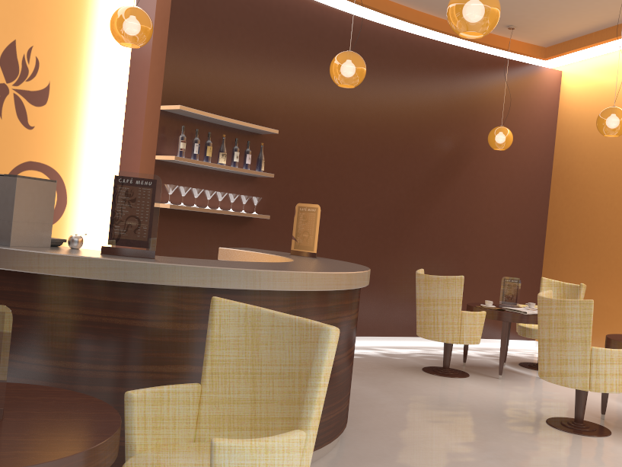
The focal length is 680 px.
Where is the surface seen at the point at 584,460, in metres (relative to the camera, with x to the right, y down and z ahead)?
(1.78, 1.48, 4.36)

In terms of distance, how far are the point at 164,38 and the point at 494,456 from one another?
4402 millimetres

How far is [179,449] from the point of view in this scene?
8.30 ft

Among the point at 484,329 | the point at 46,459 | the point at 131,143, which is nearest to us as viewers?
the point at 46,459

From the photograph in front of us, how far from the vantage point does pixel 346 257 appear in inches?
309

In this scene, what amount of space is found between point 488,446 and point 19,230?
3.19 metres

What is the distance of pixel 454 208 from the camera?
337 inches

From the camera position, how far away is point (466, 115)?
28.1ft

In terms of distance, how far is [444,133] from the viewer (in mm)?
8439

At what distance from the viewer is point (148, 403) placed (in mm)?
2513

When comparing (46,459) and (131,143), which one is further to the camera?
(131,143)

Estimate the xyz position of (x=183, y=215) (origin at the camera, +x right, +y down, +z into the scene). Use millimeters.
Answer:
(-1191, -165, 6371)

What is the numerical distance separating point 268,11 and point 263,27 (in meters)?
0.18

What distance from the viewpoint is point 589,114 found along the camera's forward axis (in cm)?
854

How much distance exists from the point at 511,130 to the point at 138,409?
24.5ft

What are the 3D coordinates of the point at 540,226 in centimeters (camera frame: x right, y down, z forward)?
(311, -9, 908)

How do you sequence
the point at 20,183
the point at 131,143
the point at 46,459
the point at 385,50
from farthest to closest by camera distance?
the point at 385,50 > the point at 131,143 > the point at 20,183 > the point at 46,459

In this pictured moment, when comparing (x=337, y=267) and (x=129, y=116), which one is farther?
(x=129, y=116)

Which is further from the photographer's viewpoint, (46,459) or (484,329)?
(484,329)

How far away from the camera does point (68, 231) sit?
6248mm

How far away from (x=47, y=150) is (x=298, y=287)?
348 centimetres

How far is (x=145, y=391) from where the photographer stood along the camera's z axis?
98.7 inches

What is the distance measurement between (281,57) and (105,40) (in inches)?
69.6
